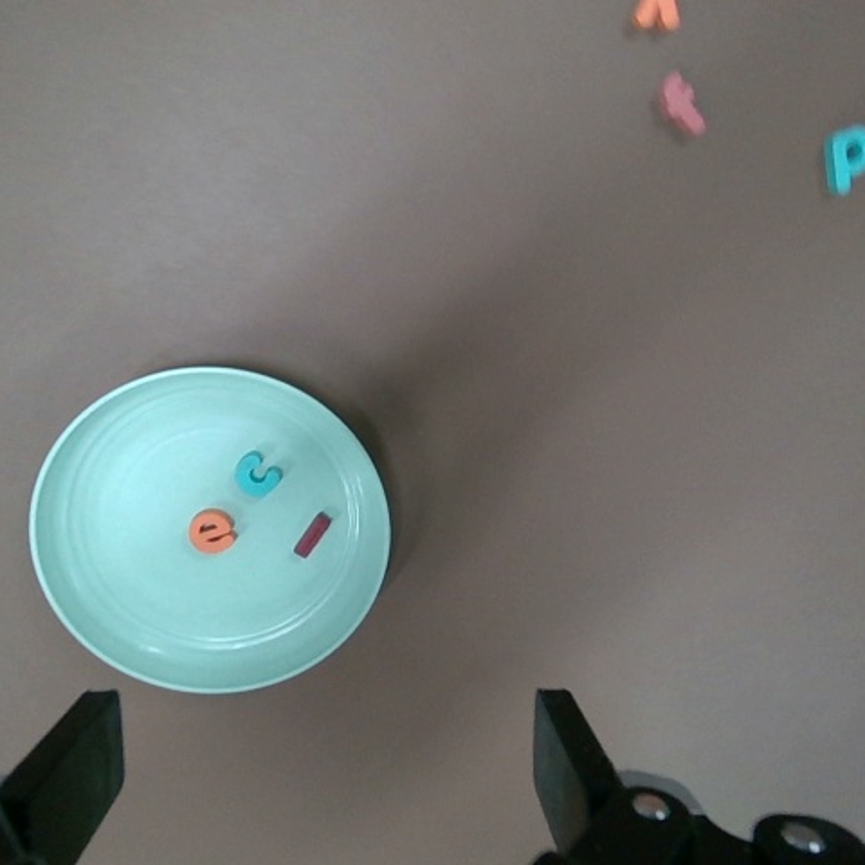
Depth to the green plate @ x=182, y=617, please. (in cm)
Approximately 41.8 cm.
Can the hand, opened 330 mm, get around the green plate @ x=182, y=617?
Yes.
